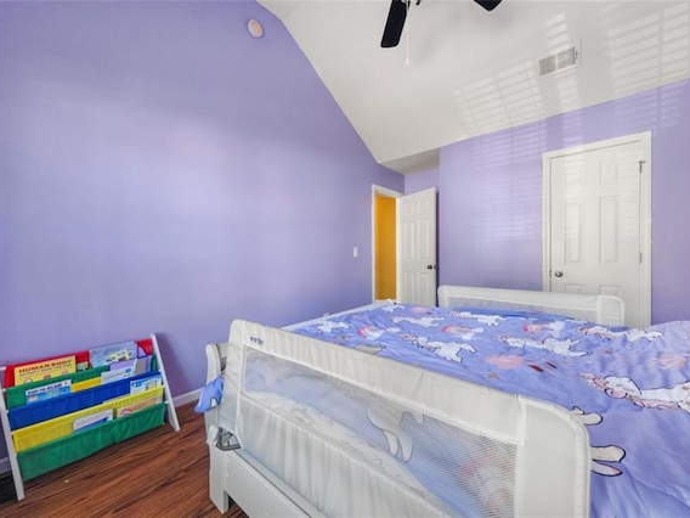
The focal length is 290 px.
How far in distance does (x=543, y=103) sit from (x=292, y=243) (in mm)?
2649

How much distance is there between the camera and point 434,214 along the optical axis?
146 inches

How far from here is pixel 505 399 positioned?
521 millimetres

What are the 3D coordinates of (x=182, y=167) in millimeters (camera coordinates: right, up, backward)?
(-1144, 650, -2077)

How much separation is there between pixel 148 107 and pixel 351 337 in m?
1.97

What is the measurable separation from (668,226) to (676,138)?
0.67m

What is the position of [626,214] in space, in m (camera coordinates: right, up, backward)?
(2.34, 0.37, -2.31)

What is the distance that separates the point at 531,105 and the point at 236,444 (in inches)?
132

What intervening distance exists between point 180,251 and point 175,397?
40.3 inches

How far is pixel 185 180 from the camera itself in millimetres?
2093

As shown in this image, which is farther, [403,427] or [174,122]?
[174,122]

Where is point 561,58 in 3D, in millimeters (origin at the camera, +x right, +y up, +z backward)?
(1694, 1555, -2185)

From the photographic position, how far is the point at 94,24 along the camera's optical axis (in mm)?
1718

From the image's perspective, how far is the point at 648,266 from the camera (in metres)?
2.22

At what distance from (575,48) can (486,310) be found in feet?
6.83

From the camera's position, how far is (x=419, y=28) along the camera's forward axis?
2.35 m

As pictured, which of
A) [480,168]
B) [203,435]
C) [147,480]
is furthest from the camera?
[480,168]

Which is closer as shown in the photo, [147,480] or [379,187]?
[147,480]

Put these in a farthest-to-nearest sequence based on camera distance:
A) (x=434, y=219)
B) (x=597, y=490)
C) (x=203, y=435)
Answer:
(x=434, y=219) > (x=203, y=435) > (x=597, y=490)

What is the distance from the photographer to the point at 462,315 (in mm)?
1878

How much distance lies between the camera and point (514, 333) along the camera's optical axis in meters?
1.50

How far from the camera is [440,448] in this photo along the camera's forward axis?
0.63 m

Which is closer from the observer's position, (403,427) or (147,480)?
(403,427)
